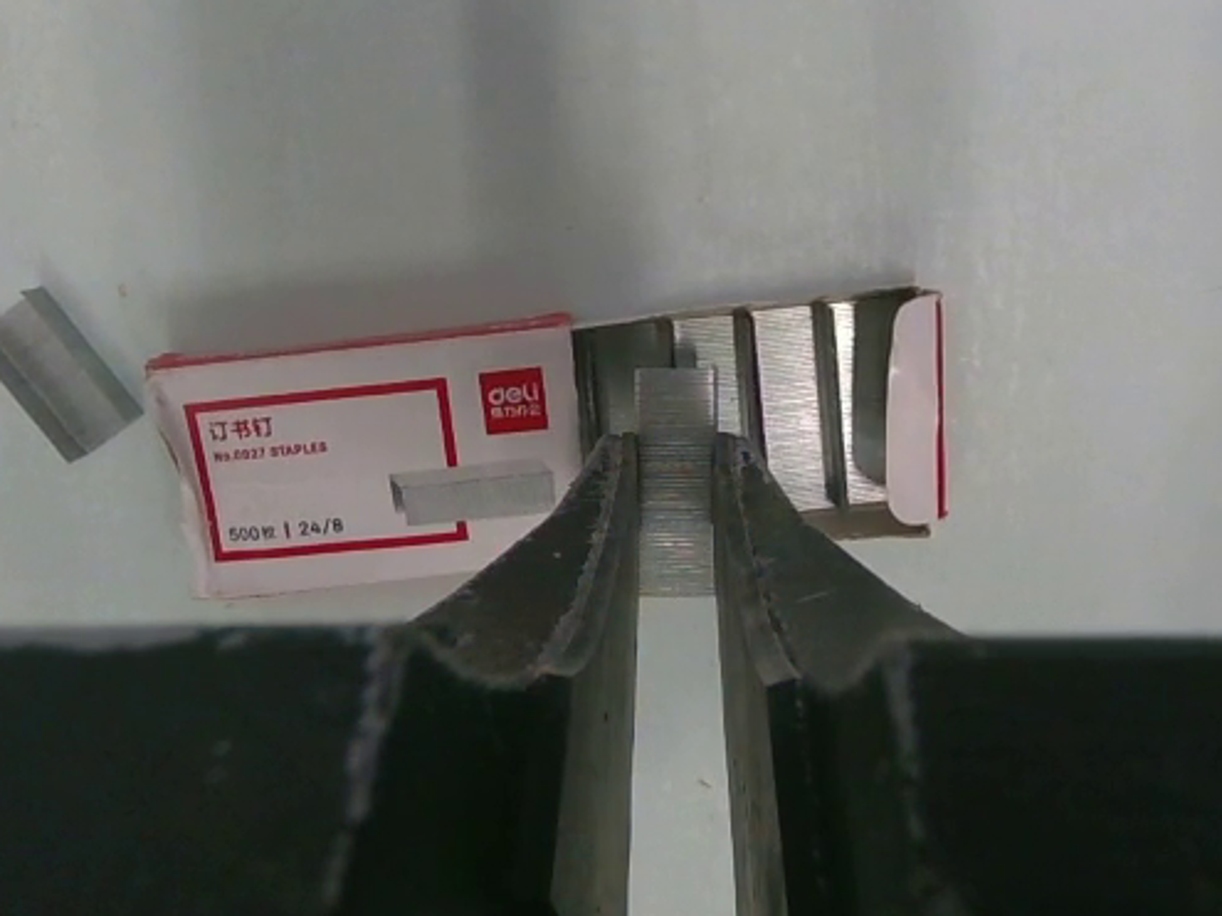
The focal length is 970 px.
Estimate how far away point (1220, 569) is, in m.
0.173
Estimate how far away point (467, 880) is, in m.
0.048
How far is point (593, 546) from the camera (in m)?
0.099
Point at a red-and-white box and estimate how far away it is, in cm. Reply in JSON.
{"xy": [341, 458], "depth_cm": 15.7}
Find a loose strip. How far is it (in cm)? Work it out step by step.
Location: (55, 374)
Edge pixels: (5, 313), (106, 440)
Size in pixels = sqrt((106 - 5)^2 + (440 - 313)^2) = 162 px
Real size ≈ 2.7 cm
Depth = focal length * real size / size in pixels = 970 * 2.7 / 162 = 16.2 cm
